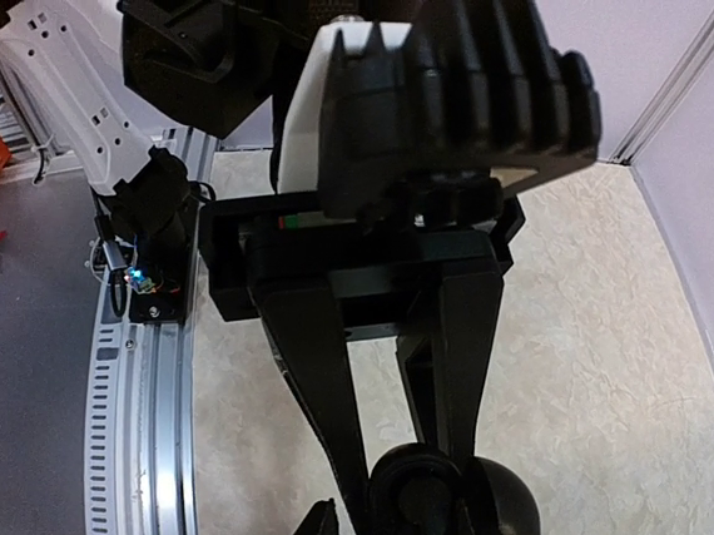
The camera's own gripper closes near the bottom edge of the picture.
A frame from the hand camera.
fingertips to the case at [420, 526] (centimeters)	0.6
